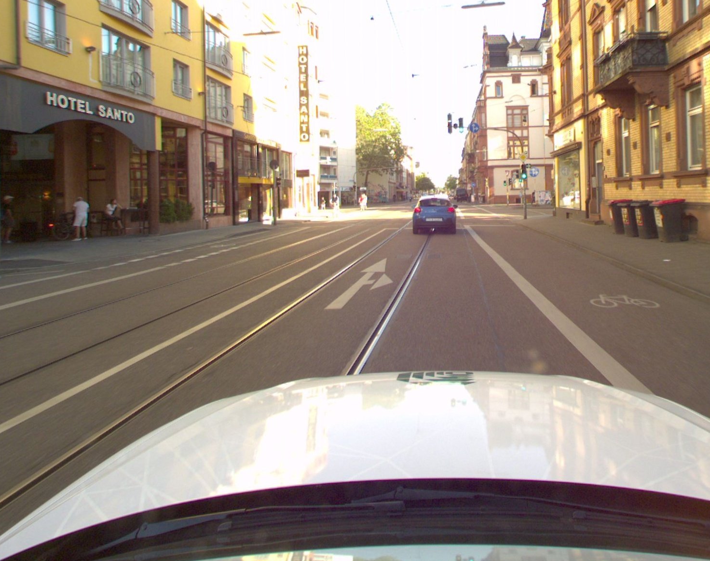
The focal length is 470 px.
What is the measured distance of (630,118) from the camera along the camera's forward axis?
1352cm

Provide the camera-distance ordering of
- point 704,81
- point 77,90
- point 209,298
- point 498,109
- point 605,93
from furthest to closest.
1. point 498,109
2. point 77,90
3. point 605,93
4. point 704,81
5. point 209,298

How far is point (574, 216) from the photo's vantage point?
67.0 feet

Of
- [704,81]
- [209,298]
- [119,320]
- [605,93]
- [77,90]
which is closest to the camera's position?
[119,320]

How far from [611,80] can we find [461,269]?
27.0 feet

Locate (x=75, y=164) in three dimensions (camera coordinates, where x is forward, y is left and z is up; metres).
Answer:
(21.21, 11.53, 4.99)

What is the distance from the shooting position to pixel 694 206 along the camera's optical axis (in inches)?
402

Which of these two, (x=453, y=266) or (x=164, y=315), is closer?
(x=164, y=315)

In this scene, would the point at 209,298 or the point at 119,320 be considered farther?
the point at 209,298

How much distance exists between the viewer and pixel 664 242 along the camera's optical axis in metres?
10.5

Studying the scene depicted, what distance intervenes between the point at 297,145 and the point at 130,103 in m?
19.6

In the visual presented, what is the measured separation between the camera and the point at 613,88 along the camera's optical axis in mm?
12932

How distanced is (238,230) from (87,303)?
14.9 m

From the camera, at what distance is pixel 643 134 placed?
12.8 m

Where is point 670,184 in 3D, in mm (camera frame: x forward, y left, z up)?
(11383, -8615, 2494)

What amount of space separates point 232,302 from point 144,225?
55.8ft

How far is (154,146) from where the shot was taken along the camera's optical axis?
19850 mm

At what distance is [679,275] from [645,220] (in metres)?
5.41

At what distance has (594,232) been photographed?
46.4ft

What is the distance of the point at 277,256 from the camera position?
1294 centimetres

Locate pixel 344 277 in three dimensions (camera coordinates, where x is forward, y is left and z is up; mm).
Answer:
(9114, 132, 100)

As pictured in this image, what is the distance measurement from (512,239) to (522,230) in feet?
13.8

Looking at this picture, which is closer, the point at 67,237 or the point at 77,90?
the point at 77,90
